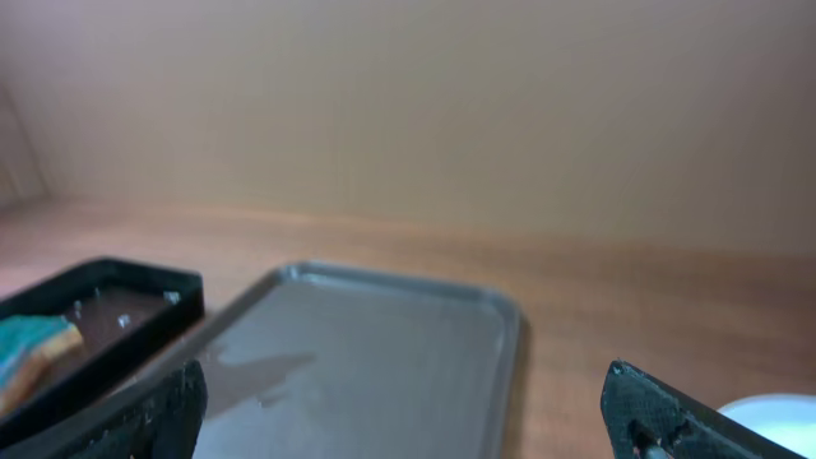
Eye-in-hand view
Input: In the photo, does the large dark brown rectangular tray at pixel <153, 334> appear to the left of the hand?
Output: yes
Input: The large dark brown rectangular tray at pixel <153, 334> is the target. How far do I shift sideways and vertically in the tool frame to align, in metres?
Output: left: 0.24 metres and down: 0.18 metres
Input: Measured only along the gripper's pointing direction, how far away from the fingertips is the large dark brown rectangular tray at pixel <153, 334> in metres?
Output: 0.24 metres
